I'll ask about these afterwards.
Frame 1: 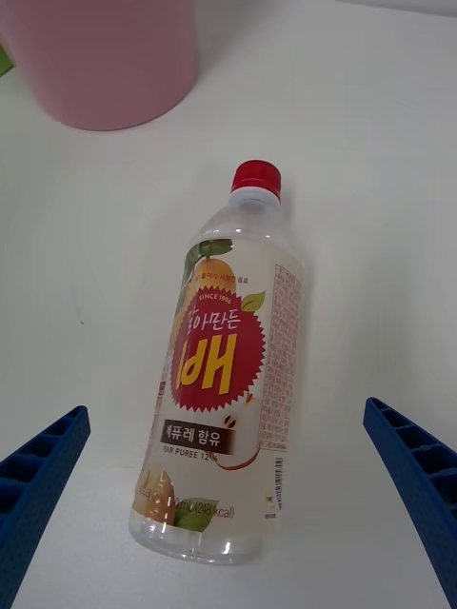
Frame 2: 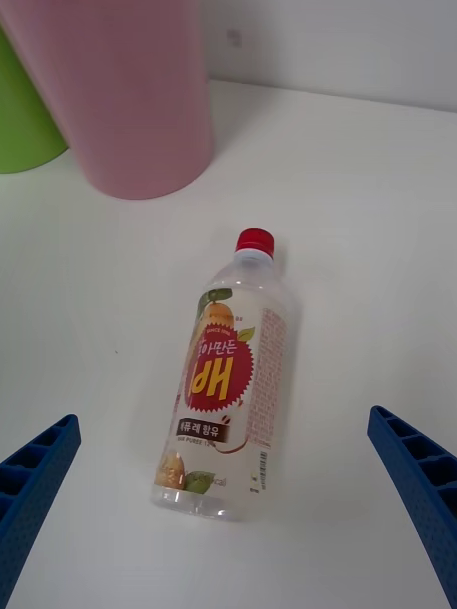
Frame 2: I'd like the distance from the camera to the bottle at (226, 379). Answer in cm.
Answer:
24.1
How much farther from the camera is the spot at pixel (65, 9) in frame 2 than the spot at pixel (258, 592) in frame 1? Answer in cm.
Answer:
5.6
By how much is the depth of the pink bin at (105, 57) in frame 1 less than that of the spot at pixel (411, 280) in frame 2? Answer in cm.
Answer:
9.0
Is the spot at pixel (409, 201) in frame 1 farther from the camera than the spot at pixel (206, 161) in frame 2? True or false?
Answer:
False.
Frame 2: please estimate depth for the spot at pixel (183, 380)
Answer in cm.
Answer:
25.6
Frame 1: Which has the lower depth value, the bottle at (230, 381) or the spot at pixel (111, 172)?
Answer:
bottle at (230, 381)
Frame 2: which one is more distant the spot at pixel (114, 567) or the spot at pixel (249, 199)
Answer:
spot at pixel (249, 199)
